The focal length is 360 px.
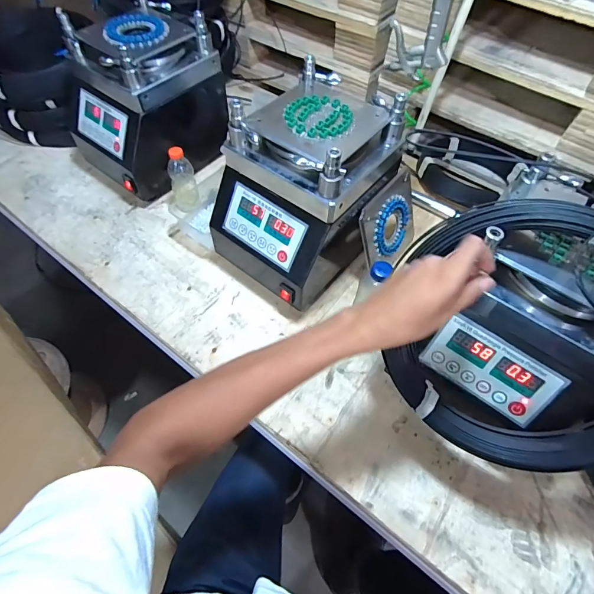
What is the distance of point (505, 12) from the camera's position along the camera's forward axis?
2.930 ft

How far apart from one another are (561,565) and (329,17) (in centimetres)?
123.6

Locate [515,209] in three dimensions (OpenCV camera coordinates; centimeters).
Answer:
(23.8, -9.5, 39.5)

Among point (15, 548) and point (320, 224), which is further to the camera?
point (320, 224)

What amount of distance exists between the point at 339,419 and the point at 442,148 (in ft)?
2.526

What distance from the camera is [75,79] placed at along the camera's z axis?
29.37 inches

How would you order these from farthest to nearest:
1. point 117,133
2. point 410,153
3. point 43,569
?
point 410,153 > point 117,133 > point 43,569

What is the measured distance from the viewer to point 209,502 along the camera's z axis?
61.8cm

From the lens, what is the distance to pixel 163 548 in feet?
1.906

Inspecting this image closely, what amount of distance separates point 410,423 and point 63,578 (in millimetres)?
490

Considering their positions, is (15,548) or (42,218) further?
(42,218)

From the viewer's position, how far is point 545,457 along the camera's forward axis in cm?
43.4

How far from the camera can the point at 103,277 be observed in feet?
2.392

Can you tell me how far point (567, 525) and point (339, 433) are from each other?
0.338 meters

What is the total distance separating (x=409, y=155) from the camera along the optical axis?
3.091 feet

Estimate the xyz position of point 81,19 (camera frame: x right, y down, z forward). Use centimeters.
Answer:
(-52.9, -68.0, 88.9)

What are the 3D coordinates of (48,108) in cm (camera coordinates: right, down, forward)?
(-60.6, -45.8, 88.3)

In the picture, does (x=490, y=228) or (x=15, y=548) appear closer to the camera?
(x=15, y=548)

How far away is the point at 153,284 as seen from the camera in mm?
721

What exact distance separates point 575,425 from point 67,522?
51.9 centimetres

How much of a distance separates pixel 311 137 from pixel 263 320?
1.066ft

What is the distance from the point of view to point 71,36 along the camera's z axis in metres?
0.688

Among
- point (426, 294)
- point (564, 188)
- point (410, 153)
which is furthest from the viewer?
point (410, 153)
